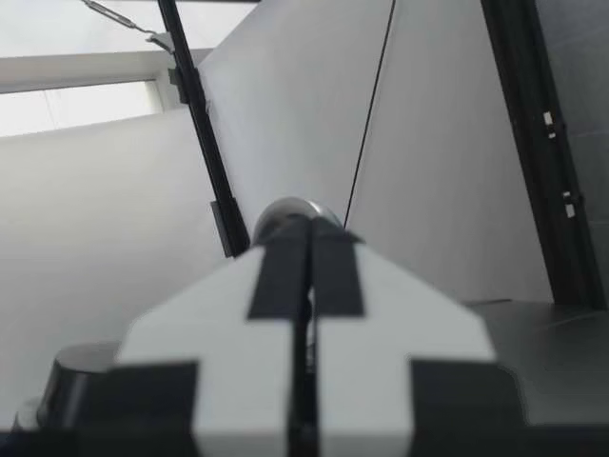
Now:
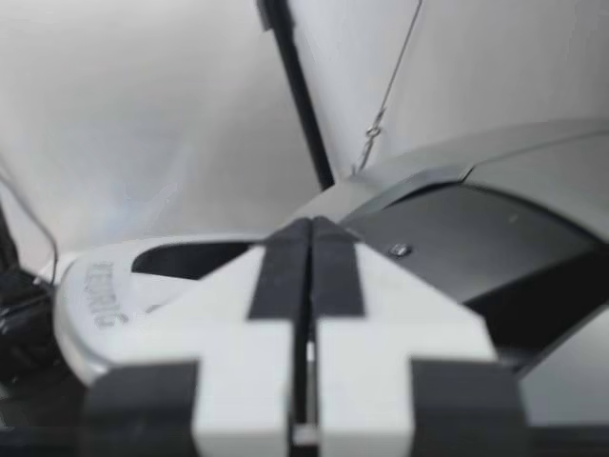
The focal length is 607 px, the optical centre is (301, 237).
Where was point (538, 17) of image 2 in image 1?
[427, 233]
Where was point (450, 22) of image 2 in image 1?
[367, 242]
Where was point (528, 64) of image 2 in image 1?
[427, 270]
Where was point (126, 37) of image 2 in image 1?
[100, 264]
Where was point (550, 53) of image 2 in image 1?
[440, 260]
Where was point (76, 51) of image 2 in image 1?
[54, 276]
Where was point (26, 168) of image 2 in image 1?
out of view
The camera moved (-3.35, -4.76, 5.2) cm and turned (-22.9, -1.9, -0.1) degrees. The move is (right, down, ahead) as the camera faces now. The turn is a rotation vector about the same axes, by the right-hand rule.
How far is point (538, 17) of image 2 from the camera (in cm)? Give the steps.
Same point in image 1: (427, 233)
Lens distortion: small
Corrected for the turn = (427, 233) rotated by (22.9, 1.9, 0.1) degrees = (461, -25)
Disparity in x = 461 - 538 = -77 px
Pixels from centre = 461 - 301 = 160 px
Depth = (focal length · move right - pixels from centre · move ahead) / disparity = (607 · (-3.35) - 160 · 5.2) / (-77) = (-2033.45 - 832) / (-77) = -2865.45 / (-77) = 37.2 cm
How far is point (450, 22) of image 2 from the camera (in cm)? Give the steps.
Same point in image 1: (367, 242)
Lens distortion: small
Corrected for the turn = (367, 242) rotated by (22.9, 1.9, 0.1) degrees = (394, -14)
Disparity in x = 394 - 450 = -56 px
Pixels from centre = 394 - 301 = 93 px
Depth = (focal length · move right - pixels from centre · move ahead) / disparity = (607 · (-3.35) - 93 · 5.2) / (-56) = (-2033.45 - 483.6) / (-56) = -2517.05 / (-56) = 44.9 cm
